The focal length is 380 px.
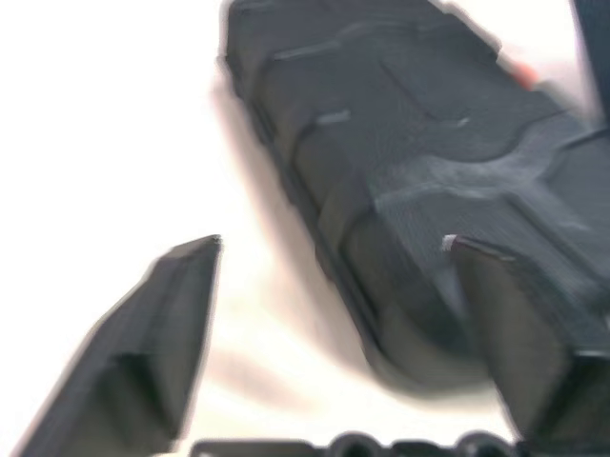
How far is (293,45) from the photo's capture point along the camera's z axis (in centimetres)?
19.3

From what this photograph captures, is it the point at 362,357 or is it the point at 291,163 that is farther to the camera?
the point at 291,163

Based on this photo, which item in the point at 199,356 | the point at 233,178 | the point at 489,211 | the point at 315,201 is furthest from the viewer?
the point at 233,178

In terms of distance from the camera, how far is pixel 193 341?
2.97 inches

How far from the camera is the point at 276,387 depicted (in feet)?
0.447

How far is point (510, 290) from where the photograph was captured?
0.073 metres

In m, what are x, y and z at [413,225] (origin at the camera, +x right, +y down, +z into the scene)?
(0.036, -0.002, 0.125)

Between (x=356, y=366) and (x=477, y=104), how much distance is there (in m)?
0.123

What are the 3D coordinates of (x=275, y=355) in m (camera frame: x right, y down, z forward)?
(-0.011, 0.048, 0.142)

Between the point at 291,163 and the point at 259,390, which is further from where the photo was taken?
the point at 291,163

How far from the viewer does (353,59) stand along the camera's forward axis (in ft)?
0.603

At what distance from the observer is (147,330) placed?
0.202 ft

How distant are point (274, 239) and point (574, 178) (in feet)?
0.402

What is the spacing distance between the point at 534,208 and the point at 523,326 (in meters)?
0.078

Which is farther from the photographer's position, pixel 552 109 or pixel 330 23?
pixel 330 23

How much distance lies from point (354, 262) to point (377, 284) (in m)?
0.014

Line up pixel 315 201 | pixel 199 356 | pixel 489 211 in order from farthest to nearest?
pixel 315 201, pixel 489 211, pixel 199 356

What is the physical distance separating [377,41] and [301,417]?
0.180 m

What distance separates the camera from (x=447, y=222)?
12.5cm

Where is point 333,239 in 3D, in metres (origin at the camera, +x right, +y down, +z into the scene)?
(0.011, 0.004, 0.146)

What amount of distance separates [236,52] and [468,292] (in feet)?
0.635

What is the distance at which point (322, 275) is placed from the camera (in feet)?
0.537

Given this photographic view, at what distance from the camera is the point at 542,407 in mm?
65
